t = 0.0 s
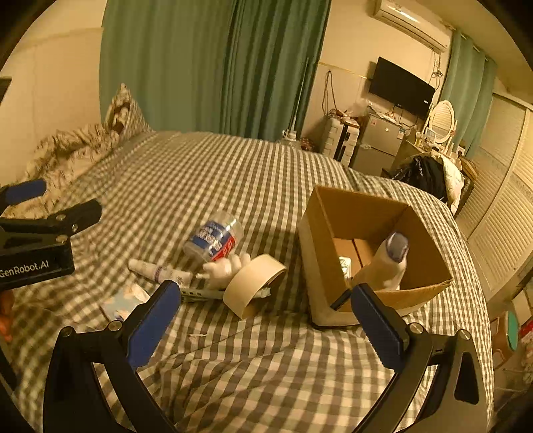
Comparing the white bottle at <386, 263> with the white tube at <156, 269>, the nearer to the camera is the white bottle.
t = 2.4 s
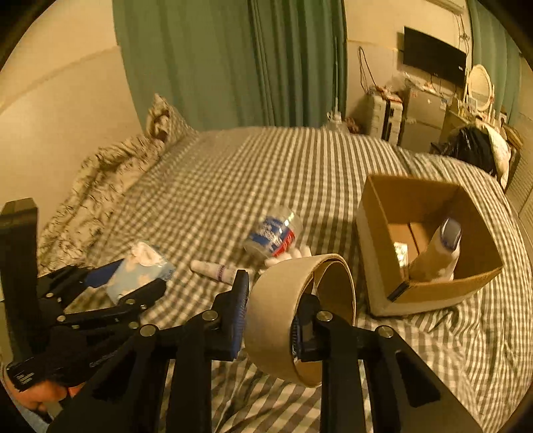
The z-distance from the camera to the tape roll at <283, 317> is 9 centimeters.
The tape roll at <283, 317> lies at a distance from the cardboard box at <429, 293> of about 19 centimeters.
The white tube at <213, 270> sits 33 centimeters from the camera.
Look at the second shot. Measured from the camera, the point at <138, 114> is 69 centimeters away.
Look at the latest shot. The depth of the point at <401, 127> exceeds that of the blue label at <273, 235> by 106 centimeters.
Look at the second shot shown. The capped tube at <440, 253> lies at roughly 18 centimeters from the camera.
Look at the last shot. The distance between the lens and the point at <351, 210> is 38 centimeters.
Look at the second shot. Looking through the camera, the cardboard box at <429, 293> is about 16 centimeters away.
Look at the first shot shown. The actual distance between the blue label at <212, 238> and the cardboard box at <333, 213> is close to 20 centimeters.
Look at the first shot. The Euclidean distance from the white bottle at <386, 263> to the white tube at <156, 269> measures 32 centimeters.
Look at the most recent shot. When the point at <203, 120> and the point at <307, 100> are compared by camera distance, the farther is the point at <307, 100>.
